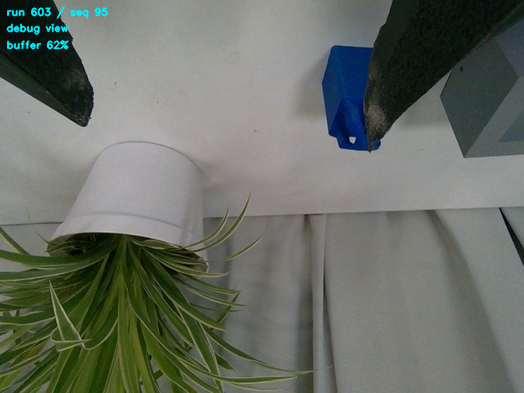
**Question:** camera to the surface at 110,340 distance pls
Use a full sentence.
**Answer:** The distance from the camera to the surface at 110,340 comes out to 30.1 cm.

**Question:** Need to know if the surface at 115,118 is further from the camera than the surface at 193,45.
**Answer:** yes

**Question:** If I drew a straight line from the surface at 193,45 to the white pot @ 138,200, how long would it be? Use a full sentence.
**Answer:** The segment joining the surface at 193,45 and the white pot @ 138,200 has a length of 16.7 cm.

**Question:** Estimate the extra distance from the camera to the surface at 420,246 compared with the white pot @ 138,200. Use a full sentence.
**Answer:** The depth gap between the white pot @ 138,200 and the farther surface at 420,246 is 19.0 cm.

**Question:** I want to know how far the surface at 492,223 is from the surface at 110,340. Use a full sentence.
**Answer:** Taking depth into account, the surface at 492,223 and the surface at 110,340 are 58.4 cm apart.

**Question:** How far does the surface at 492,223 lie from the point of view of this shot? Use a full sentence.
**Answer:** The distance from the camera to the surface at 492,223 comes out to 53.9 cm.

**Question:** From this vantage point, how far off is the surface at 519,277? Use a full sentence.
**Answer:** Seen from the camera, the surface at 519,277 lies at a depth of 47.6 cm.

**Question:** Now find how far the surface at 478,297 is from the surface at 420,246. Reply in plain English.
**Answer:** Straight-line distance, the surface at 420,246 to the surface at 478,297: 10.7 cm.

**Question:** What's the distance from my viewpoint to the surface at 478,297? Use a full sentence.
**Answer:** From the lens, the surface at 478,297 is about 46.9 cm away.

